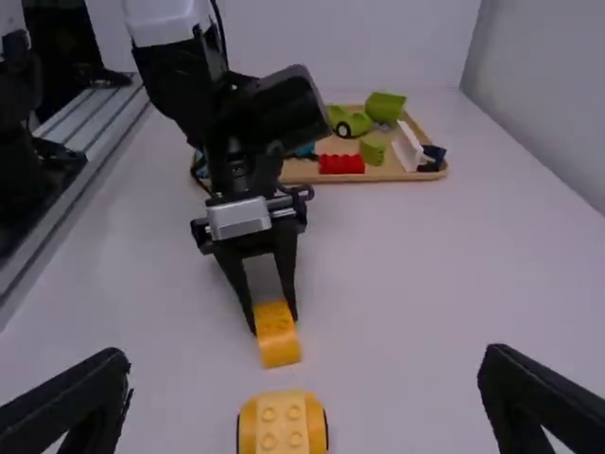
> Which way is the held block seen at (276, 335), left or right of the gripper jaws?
left
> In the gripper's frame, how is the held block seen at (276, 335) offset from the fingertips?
0.024 m left / 0.135 m down / 0.165 m forward
